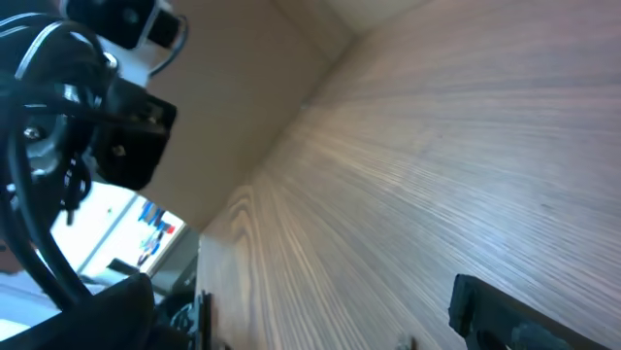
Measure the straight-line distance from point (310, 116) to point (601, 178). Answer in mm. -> 655mm.
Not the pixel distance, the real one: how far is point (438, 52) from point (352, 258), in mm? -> 344mm.
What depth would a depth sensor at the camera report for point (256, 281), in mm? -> 498mm.
